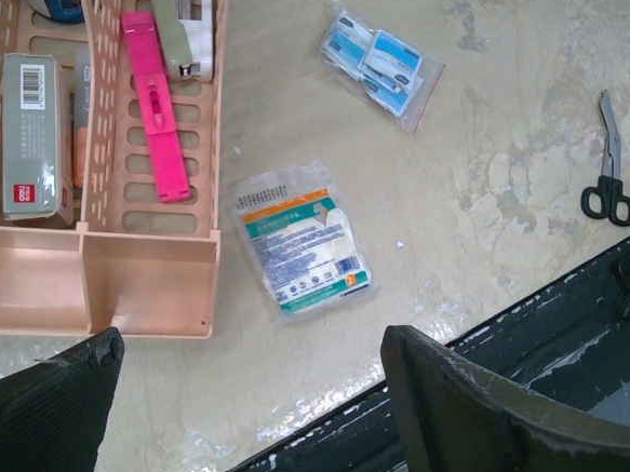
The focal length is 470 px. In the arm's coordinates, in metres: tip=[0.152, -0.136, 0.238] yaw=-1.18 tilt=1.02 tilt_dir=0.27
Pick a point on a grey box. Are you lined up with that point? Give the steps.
Grey box: at (38, 203)
Spot straight below the gripper: (219, 339)
Gap right in the picture ~ -0.123 m
Gap up in the picture ~ 0.087 m
Picture right, in the arm's axes = (cos(yaw), sin(yaw)) = (cos(-1.18), sin(-1.18)) = (0.381, -0.925)
Picture up, in the arm's axes = (-sin(yaw), cos(yaw)) = (0.925, 0.381)
Move = gap right * picture right + gap up * picture up = -0.123 * (0.381, -0.925) + 0.087 * (0.925, 0.381) = (0.034, 0.147) m
New position = tip + move = (0.152, -0.136) + (0.034, 0.147) = (0.186, 0.011) m
Distance to move = sqrt(0.034**2 + 0.147**2) = 0.151 m
Lined up (within 0.02 m)? 0.151 >= 0.02, so no
